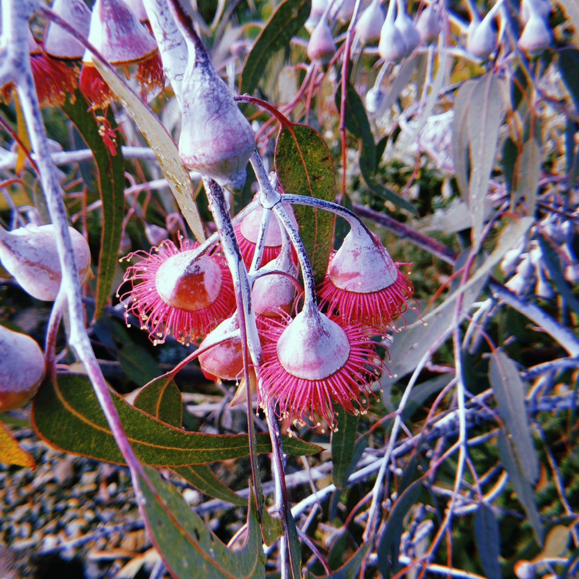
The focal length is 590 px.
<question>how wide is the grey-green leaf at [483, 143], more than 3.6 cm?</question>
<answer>no</answer>
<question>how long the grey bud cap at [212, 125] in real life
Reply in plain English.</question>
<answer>In real life, the grey bud cap at [212, 125] is about 3.3 cm long.</answer>
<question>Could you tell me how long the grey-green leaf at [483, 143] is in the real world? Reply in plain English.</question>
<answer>Lengthwise, the grey-green leaf at [483, 143] comes in at around 8.9 cm.</answer>
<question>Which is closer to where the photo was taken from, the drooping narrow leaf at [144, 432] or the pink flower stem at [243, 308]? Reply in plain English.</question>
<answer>For the drooping narrow leaf at [144, 432] versus the pink flower stem at [243, 308], closer to the camera is the pink flower stem.</answer>
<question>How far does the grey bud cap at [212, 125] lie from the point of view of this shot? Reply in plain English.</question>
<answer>The camera depth at the grey bud cap at [212, 125] is 12.7 cm.</answer>
